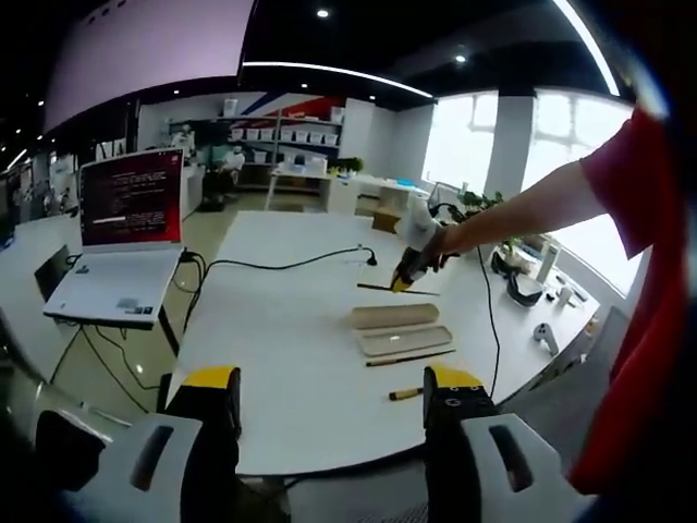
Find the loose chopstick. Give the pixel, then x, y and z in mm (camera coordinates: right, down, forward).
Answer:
(406, 359), at (135, 196, 439)

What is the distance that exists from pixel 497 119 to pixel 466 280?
3189mm

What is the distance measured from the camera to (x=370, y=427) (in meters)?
0.297

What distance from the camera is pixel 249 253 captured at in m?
0.740

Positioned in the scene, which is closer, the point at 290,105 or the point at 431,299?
the point at 431,299

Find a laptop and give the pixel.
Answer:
(123, 242)

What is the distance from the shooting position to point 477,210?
1001 millimetres

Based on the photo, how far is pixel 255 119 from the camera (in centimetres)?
457.1

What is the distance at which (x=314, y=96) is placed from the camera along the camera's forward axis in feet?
15.415

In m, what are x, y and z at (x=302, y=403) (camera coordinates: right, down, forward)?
(-0.064, 0.225, 0.323)

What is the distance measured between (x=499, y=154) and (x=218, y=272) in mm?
3509

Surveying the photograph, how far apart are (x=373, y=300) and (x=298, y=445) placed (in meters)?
0.422

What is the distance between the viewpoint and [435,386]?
3.39 inches

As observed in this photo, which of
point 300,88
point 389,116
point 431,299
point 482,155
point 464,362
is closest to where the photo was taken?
point 464,362

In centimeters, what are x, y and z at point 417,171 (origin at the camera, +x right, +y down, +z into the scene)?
(164.5, -202.7, 452.4)

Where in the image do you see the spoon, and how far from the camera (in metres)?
(405, 392), 0.359 metres

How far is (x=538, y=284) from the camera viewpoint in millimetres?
933

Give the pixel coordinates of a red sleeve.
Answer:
(631, 180)

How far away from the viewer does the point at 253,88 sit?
429.0 centimetres

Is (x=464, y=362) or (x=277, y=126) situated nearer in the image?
(x=464, y=362)

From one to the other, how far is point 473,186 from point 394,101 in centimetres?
366.9

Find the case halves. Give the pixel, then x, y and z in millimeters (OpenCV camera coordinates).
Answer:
[395, 316], at (131, 124, 539)
